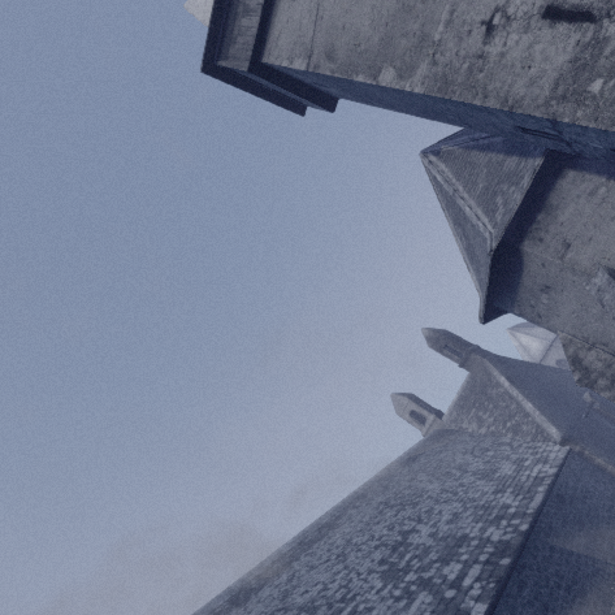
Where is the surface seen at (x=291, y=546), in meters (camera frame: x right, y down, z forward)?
(-0.70, 10.15, 16.82)

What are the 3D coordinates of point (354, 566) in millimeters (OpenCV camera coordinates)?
(1568, 8932, 13815)

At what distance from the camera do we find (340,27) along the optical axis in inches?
379

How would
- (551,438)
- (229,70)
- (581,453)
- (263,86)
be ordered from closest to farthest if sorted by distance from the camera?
(229,70) → (263,86) → (581,453) → (551,438)

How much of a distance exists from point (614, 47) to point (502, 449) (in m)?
19.0

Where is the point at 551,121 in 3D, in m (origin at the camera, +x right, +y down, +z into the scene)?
(3.95, -2.99, 7.44)

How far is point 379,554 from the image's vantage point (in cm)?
1410

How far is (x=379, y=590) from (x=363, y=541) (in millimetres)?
3686

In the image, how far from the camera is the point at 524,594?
10878 millimetres

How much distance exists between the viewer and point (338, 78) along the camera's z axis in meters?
9.94

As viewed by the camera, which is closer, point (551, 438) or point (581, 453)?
point (581, 453)

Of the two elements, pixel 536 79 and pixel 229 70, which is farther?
pixel 229 70

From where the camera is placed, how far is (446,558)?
41.2 ft

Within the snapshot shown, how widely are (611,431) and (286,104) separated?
74.0ft

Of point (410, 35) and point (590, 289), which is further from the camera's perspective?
point (590, 289)

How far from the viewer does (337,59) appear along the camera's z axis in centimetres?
971

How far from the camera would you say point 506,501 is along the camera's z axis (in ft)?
50.5

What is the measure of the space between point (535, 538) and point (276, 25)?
1629cm

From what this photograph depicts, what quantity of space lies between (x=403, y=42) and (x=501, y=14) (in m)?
1.76

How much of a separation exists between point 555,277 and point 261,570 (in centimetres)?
1427

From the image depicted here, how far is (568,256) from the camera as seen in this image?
10.9 meters

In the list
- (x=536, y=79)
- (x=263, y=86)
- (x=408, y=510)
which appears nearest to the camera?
(x=536, y=79)

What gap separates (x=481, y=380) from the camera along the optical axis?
26.9 meters
